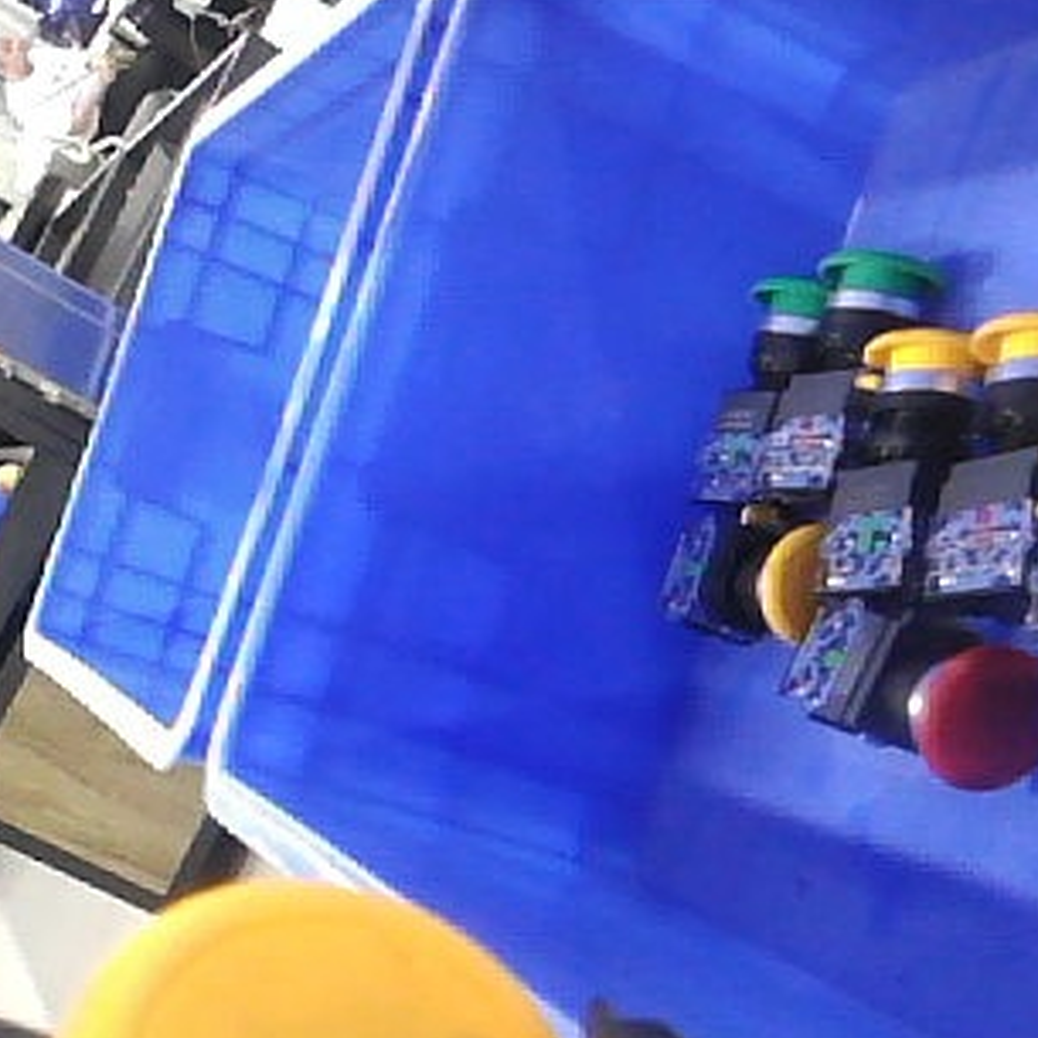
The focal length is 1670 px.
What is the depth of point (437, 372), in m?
0.560
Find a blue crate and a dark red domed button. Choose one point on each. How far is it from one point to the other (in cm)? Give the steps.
Blue crate: pixel (284, 178), depth ≈ 98.4 cm
Dark red domed button: pixel (988, 706), depth ≈ 43.2 cm
Offset in the image plane ≈ 35.7 cm
Depth offset = 98.4 − 43.2 = 55.2 cm
Total distance = √(offset in the image plane² + depth offset²) = √(35.7² + 55.2²) = 65.7 cm
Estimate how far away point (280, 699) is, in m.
0.558
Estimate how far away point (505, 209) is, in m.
0.559
